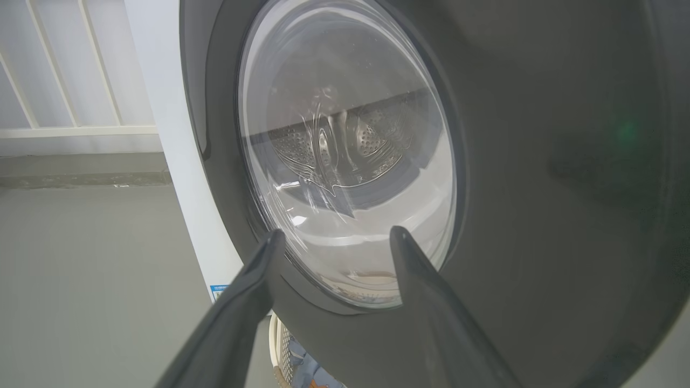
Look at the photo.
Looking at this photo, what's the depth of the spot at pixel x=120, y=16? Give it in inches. 35.6 inches
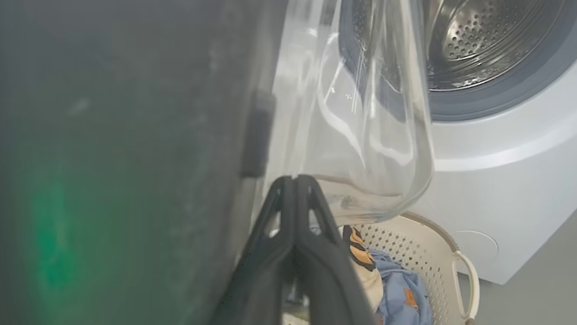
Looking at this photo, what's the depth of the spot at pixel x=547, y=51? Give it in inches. 17.5 inches
